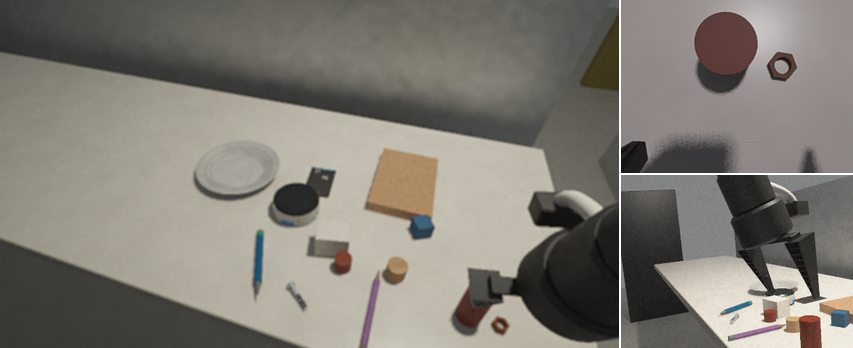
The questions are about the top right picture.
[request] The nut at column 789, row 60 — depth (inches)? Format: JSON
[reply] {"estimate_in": 8.7}
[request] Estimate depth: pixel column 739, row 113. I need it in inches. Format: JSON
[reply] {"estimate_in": 9.1}
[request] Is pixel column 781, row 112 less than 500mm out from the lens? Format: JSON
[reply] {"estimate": true}
